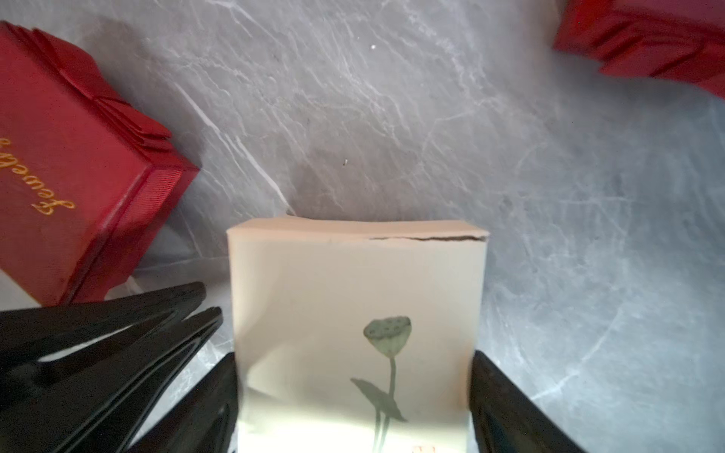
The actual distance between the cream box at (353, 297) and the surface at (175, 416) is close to 5.6 cm.
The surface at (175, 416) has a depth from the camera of 6.6 cm.
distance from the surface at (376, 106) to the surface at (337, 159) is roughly 3.1 cm
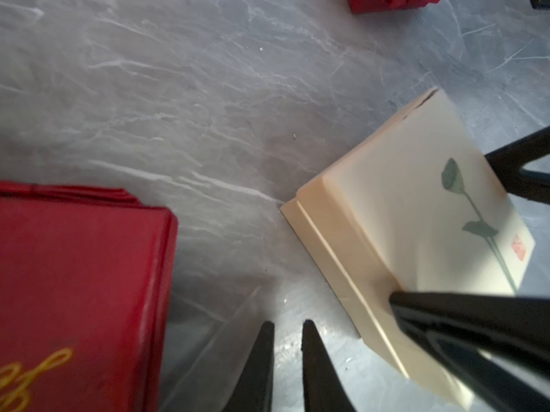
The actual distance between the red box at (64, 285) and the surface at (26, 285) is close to 0.8 cm.
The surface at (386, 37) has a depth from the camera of 16.9 cm.
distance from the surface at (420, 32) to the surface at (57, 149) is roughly 25.3 cm
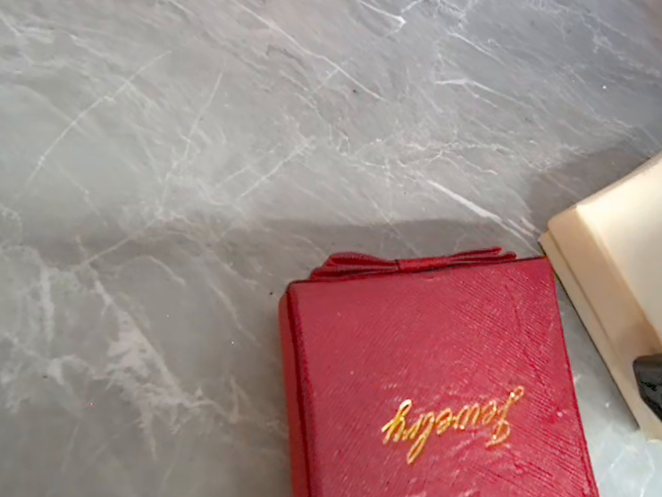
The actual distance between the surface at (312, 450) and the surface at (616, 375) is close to 12.5 cm.
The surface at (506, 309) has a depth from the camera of 18.2 cm.
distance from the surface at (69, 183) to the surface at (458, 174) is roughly 13.0 cm
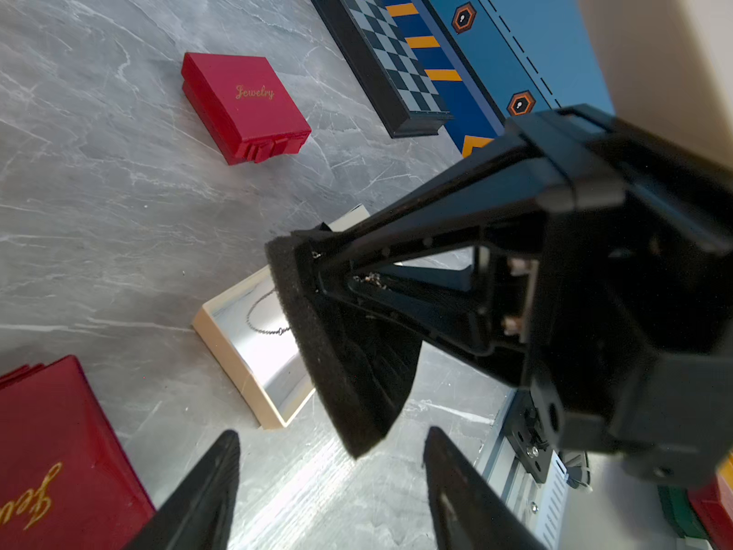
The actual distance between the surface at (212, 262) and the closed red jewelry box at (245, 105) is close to 13.0 cm.
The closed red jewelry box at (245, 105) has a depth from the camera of 25.1 cm.
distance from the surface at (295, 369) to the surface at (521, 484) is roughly 29.2 cm
